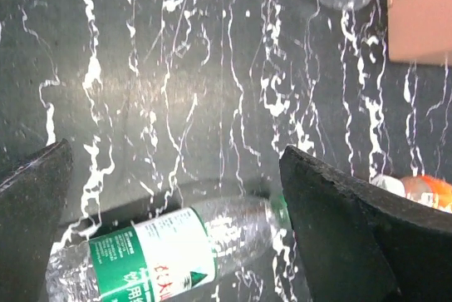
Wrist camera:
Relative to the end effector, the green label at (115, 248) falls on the left.
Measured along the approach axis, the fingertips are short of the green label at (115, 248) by 11 millimeters.
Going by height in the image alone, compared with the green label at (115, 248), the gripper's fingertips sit higher.
